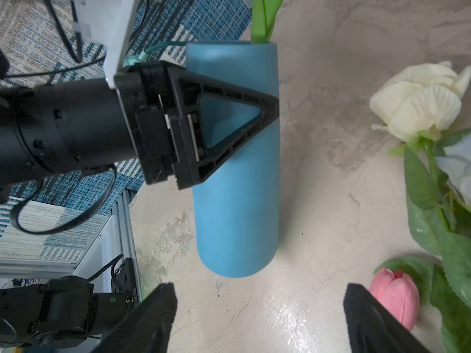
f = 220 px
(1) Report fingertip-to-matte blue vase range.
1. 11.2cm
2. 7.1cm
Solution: 1
